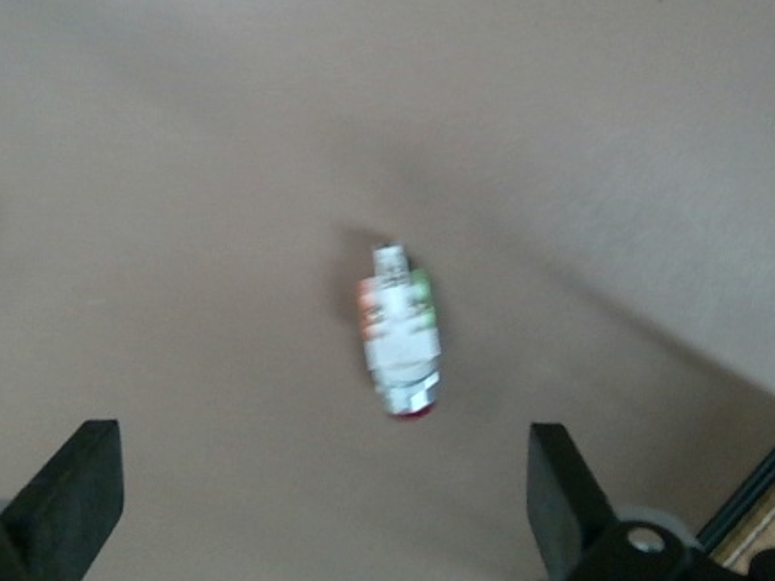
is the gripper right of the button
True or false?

false

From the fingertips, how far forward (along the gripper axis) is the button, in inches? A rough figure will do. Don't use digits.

six inches

